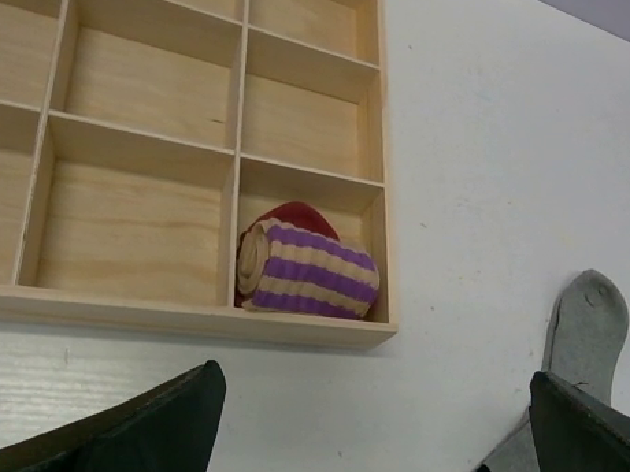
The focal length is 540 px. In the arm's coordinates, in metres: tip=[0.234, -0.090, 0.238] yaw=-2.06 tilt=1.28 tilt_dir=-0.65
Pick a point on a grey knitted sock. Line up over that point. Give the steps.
Grey knitted sock: pixel (592, 319)
Where the gripper would land: (224, 455)
Error right in the image ~ 0.323 m
Error up in the image ~ 0.144 m
Image right, in the arm's axes = (cos(yaw), sin(yaw)) = (cos(-2.06), sin(-2.06)) = (-0.470, -0.883)
Image up, in the arm's axes = (-sin(yaw), cos(yaw)) = (0.883, -0.470)
Move = error right * image right + error up * image up = 0.323 * (-0.470, -0.883) + 0.144 * (0.883, -0.470) = (-0.025, -0.353) m
Target = tip + move = (0.234, -0.090) + (-0.025, -0.353) = (0.209, -0.443) m
Length of the move = sqrt((-0.025)**2 + (-0.353)**2) = 0.354 m
Lined up to begin with (within 0.02 m)? 0.354 >= 0.02, so no
